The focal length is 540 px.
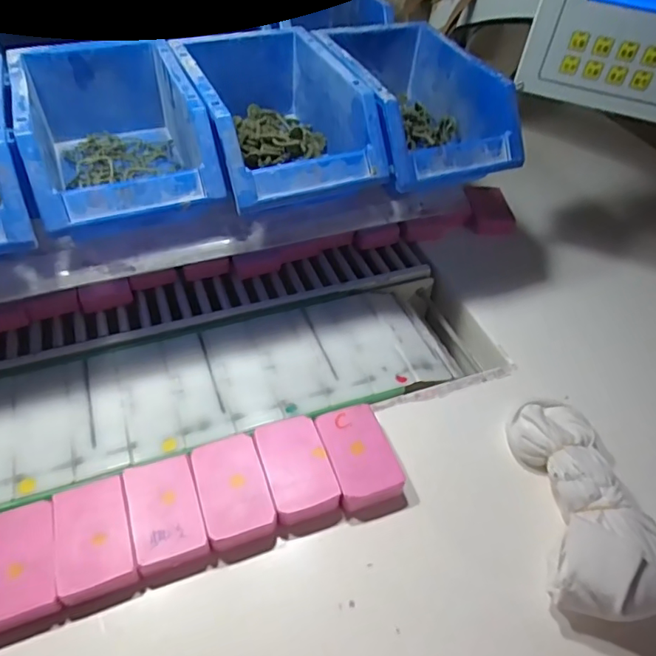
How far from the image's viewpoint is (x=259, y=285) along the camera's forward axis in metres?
0.532

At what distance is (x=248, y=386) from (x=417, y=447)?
0.143m

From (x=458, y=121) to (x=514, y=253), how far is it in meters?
0.170

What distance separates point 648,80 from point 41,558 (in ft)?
1.793

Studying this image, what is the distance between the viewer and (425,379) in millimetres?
456

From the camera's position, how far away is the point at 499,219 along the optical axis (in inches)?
24.05

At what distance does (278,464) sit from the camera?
1.236 ft

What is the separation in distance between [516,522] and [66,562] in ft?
0.961

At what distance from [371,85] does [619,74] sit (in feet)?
0.648

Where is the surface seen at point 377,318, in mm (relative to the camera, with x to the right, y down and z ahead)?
(47, -9, 501)

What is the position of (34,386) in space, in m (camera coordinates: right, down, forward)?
(-0.233, 0.047, 0.425)

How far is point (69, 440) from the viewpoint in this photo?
393 millimetres

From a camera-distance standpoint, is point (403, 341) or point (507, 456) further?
point (403, 341)

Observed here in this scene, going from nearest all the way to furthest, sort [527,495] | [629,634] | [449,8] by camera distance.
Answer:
[629,634], [527,495], [449,8]

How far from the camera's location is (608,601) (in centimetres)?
31.0

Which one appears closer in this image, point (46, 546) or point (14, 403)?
point (46, 546)

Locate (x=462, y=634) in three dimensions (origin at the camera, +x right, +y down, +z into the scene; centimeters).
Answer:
(8.2, 18.7, 32.7)

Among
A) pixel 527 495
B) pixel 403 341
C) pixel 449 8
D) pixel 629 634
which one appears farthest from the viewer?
pixel 449 8

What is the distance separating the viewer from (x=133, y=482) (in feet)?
1.195

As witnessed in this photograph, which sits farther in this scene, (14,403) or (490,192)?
(490,192)

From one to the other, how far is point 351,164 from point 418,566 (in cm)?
29.1

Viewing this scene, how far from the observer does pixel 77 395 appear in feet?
1.381

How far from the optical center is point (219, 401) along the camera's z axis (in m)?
0.424
